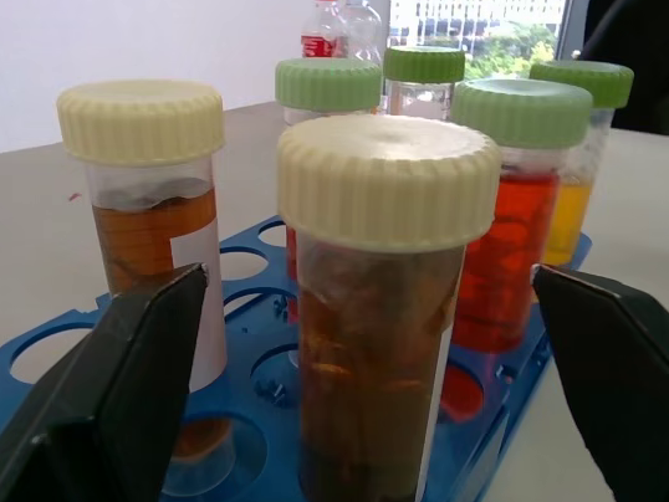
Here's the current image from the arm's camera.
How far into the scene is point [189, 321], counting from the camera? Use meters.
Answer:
0.092
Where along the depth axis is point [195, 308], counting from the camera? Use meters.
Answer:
0.096
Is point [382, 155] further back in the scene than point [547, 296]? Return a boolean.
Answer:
false
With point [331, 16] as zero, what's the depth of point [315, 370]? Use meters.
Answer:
-0.487
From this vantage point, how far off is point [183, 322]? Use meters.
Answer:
0.088
